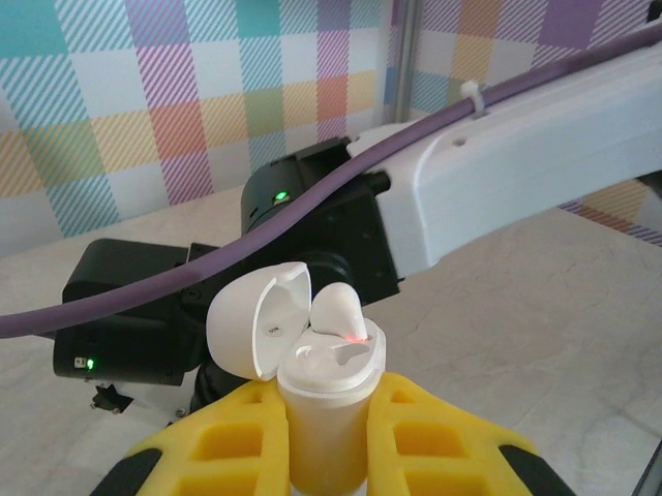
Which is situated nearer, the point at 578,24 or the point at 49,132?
the point at 49,132

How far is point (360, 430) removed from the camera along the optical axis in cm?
8.0

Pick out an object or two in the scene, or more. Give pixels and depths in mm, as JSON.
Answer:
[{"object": "open charging case", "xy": [322, 383], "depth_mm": 76}]

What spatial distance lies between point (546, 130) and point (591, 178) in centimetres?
3.6

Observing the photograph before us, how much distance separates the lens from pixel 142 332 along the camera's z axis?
0.619 feet

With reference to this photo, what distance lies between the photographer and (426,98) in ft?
3.199

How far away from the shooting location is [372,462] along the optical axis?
60 millimetres

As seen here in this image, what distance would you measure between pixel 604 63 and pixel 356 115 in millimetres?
811

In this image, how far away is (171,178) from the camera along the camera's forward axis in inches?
28.28

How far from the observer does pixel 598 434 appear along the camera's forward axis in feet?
1.228

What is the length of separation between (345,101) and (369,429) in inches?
36.52

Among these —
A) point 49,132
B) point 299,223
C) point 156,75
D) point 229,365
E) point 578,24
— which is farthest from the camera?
point 578,24

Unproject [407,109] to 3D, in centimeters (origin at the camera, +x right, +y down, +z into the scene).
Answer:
(20.6, -35.3, 101.8)

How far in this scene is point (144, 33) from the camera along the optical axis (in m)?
0.596

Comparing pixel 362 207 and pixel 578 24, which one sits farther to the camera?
pixel 578 24

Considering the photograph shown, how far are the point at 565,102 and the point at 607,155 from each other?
32 mm

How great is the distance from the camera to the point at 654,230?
2.337ft

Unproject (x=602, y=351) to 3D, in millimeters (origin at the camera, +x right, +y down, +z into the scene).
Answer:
(316, 117, 458)
